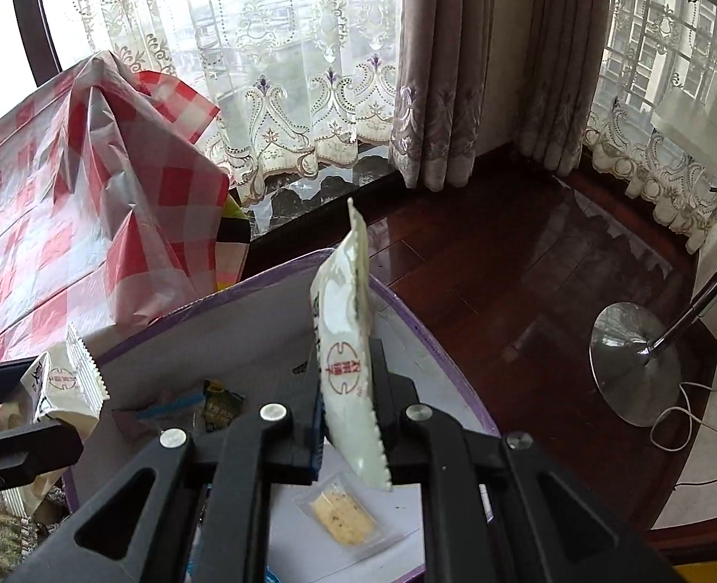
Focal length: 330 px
Along the camera's viewing axis, point x=575, y=197 is 1301 mm out.
Along the camera's viewing axis, point x=237, y=59 is 651 mm out.
Along the camera's viewing axis, point x=435, y=235 is 1138 mm out.
Along the camera's viewing axis, point x=398, y=306 is 244 mm out.
Along the camera's viewing axis, point x=549, y=244 is 1136 mm out.
Along the camera's viewing axis, point x=364, y=394 is 79 mm out.
